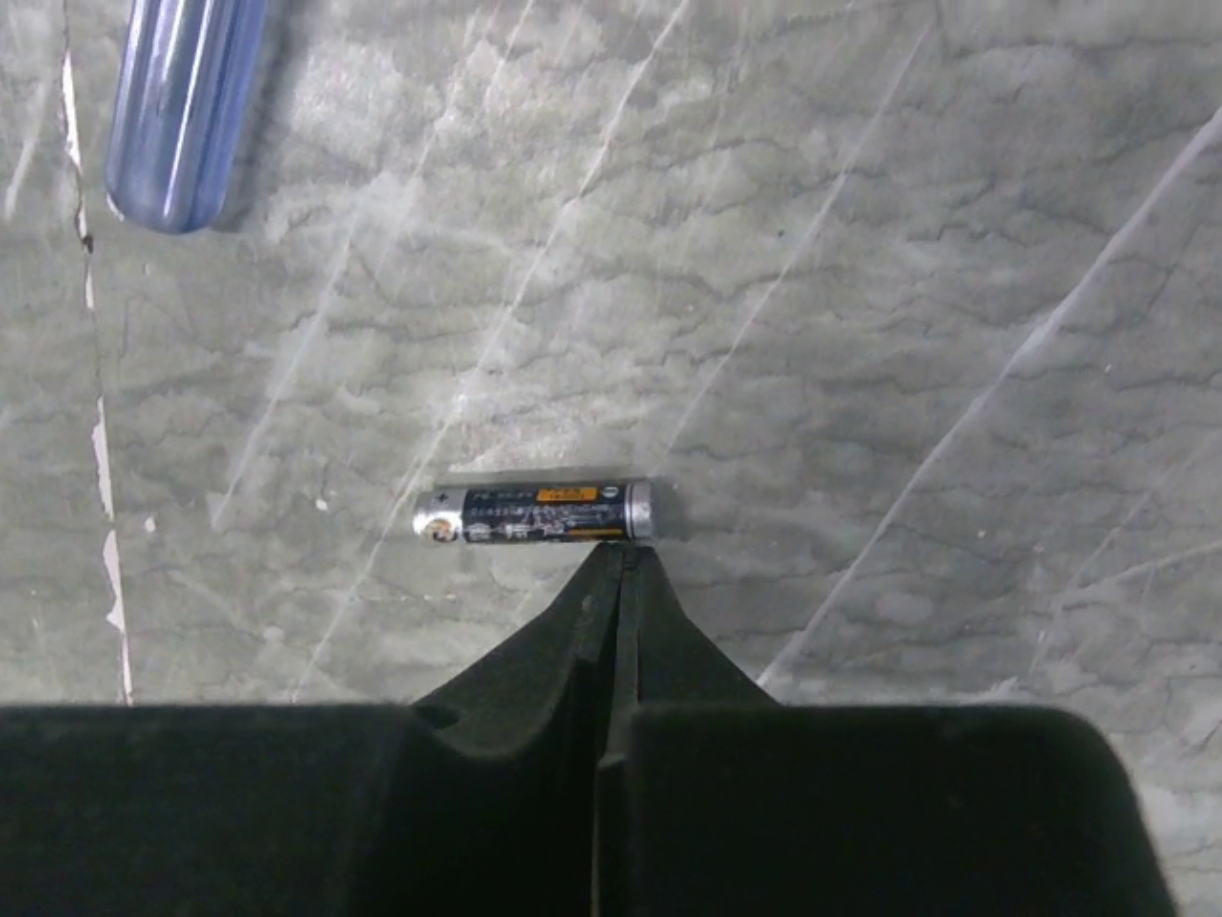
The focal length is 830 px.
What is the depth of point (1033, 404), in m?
0.136
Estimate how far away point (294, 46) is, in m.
0.127
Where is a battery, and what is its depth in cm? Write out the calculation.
Position in the image: (501, 514)
Endpoints: (415, 516), (649, 510)
Apparent size = √((649 - 415)² + (516 - 510)²) = 234 px
Real size ≈ 4.4 cm
Depth = focal length · real size / apparent size = 830 · 4.4 / 234 = 15.6 cm
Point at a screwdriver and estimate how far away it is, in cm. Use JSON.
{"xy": [220, 42], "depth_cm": 11.8}
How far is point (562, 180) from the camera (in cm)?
13.1
